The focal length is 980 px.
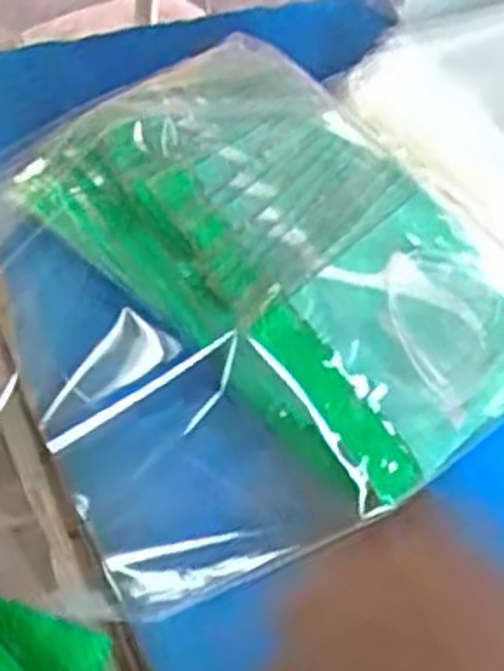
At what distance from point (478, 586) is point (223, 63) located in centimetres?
29.5

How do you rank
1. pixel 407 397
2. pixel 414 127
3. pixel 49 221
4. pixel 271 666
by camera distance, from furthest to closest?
pixel 414 127 → pixel 49 221 → pixel 407 397 → pixel 271 666

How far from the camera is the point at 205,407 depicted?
0.407m

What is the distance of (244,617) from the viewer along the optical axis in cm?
39.8

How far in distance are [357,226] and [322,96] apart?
91 millimetres

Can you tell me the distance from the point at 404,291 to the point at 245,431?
0.103 m

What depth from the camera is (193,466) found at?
408 millimetres

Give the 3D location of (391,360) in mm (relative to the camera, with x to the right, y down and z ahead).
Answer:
(62, 10, 445)

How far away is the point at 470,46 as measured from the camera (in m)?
0.598

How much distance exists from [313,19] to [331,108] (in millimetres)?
158

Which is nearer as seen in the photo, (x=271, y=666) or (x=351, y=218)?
(x=271, y=666)

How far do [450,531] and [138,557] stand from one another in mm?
131

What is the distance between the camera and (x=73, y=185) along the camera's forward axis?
1.617ft

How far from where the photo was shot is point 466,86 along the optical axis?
57.9cm

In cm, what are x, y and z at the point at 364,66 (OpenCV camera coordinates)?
(6.9, -16.5, 59.2)

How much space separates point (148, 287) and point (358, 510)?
142mm

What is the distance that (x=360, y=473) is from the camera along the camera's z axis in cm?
42.4

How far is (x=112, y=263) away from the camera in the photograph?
0.490 meters

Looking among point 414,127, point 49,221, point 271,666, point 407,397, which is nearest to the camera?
point 271,666

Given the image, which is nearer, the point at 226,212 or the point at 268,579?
the point at 268,579

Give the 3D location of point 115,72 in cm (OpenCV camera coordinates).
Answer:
(-8.3, -16.0, 58.1)

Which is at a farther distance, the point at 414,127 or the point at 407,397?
the point at 414,127

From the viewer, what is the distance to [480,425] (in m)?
0.456
